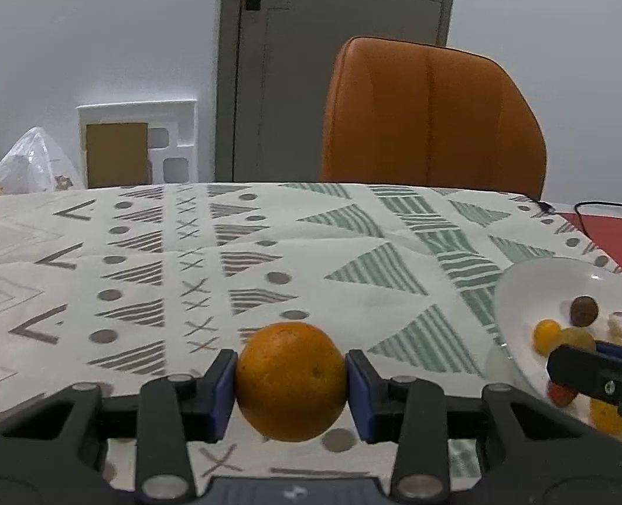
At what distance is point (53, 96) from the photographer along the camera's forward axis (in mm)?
1362

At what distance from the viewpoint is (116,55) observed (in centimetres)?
135.3

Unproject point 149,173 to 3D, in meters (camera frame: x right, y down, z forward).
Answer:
(-0.617, -0.305, 1.573)

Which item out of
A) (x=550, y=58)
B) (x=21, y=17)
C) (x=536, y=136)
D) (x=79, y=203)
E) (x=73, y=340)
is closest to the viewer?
(x=73, y=340)

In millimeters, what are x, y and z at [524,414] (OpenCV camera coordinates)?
(48, 36, 85)

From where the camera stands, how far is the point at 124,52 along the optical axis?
1356 millimetres

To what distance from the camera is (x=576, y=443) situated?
64 mm

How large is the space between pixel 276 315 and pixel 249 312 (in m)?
0.018

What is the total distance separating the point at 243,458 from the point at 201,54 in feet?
5.002

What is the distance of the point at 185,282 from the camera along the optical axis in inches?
12.21

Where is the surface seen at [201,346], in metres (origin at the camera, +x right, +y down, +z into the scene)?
(-0.066, 0.056, 0.252)

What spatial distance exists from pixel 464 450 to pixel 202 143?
5.153ft

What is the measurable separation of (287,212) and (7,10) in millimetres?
1568

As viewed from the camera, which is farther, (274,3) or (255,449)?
(274,3)

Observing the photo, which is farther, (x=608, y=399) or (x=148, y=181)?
(x=148, y=181)

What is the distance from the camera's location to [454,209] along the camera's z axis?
0.468 m

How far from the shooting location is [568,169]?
104.0cm

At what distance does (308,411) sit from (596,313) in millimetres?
287

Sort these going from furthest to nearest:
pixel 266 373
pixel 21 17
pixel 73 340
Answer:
pixel 21 17 > pixel 73 340 > pixel 266 373

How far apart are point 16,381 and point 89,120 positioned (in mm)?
1488

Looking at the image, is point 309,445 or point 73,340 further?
point 73,340

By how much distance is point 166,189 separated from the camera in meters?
0.438

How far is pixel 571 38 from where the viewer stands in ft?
3.090
